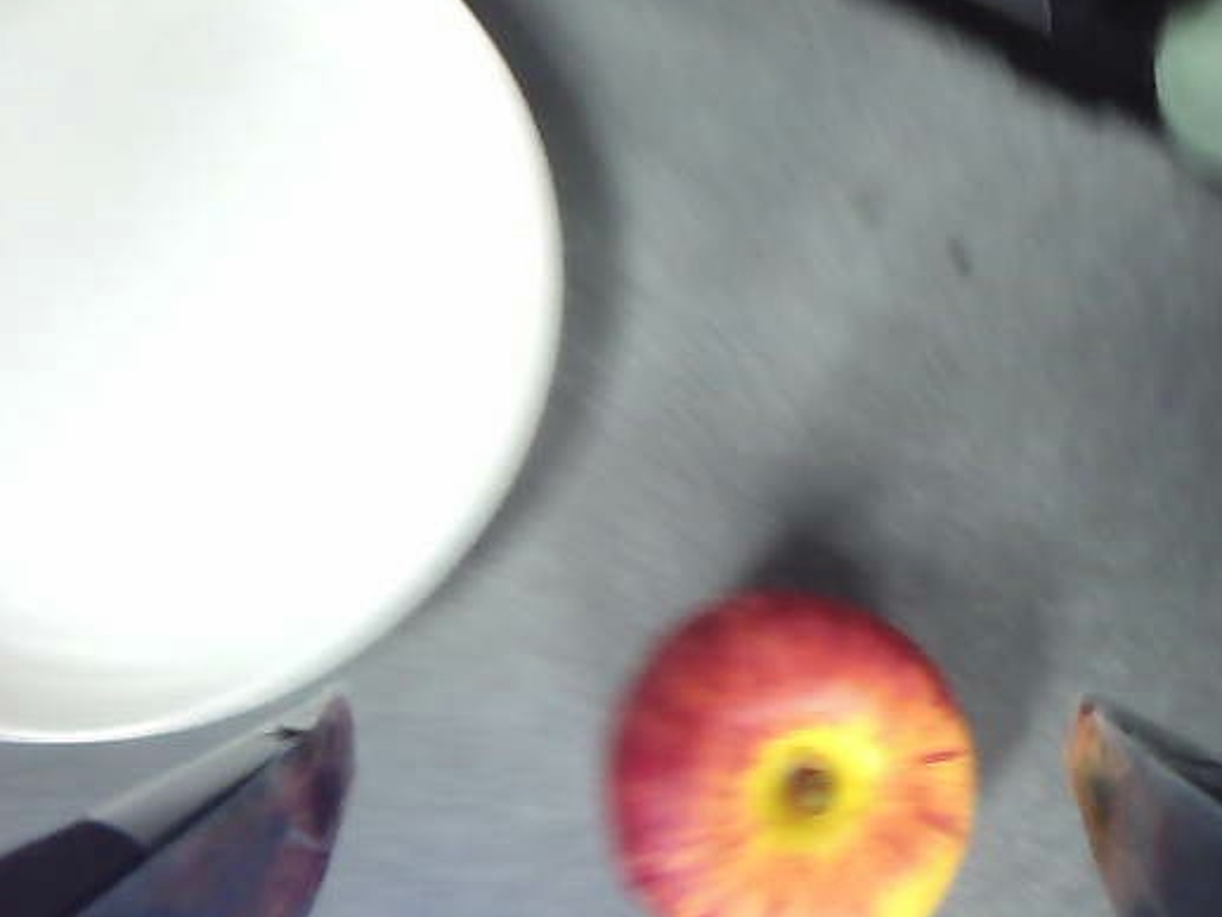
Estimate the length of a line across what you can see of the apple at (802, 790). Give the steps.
Actual size ≈ 6.5 cm
Opposite edges: (617, 716), (962, 854)
Size in pixels = √((962 - 617)² + (854 - 716)²) = 372 px
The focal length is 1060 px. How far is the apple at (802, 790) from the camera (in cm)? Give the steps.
Distance = focal length × actual size / size in pixels = 1060 × 6.5 / 372 = 18.5 cm
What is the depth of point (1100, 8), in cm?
23.5
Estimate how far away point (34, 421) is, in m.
0.248
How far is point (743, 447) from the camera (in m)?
0.251
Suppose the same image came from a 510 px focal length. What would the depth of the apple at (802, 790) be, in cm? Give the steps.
Distance = focal length × actual size / size in pixels = 510 × 6.5 / 372 = 8.9 cm
